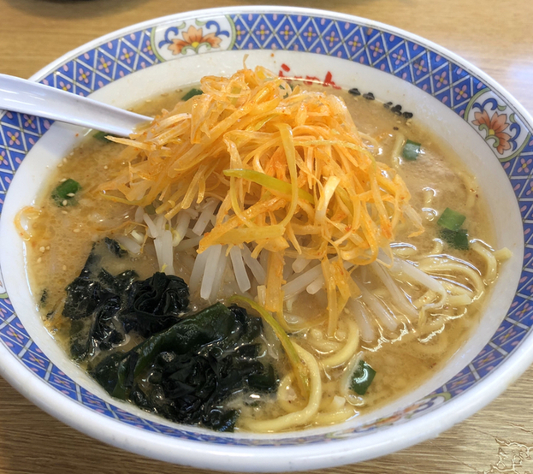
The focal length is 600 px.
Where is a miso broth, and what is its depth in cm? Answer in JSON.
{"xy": [307, 308], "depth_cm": 22.2}
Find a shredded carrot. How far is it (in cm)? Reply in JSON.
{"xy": [269, 178], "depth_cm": 20.1}
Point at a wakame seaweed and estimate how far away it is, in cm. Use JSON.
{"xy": [192, 368], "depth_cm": 19.3}
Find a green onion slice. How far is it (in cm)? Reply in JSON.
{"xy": [362, 378], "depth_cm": 20.2}
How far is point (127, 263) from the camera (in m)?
0.232
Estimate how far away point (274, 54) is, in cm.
30.1
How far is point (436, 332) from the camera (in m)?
0.214
